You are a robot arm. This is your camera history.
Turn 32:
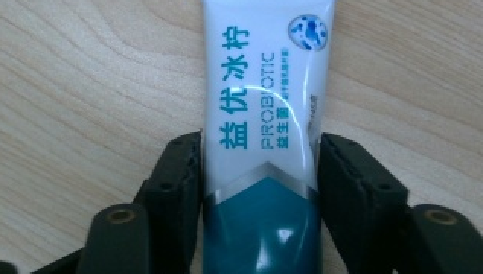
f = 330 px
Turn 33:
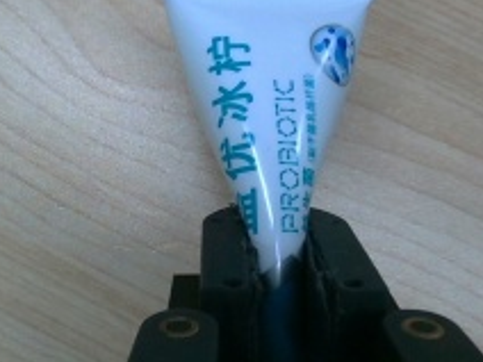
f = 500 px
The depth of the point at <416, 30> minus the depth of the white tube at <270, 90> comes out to 5.2 cm.
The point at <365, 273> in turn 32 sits 7.2 cm from the camera.
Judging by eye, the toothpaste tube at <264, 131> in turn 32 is 8.3 cm from the camera.
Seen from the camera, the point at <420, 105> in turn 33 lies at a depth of 13.4 cm.
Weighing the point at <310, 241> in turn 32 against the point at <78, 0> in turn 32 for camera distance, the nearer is the point at <310, 241> in turn 32.
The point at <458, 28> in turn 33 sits 13.8 cm from the camera.
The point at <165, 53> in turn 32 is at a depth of 11.6 cm.
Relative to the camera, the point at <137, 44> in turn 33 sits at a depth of 13.4 cm.
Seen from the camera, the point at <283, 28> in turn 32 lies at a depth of 10.0 cm.
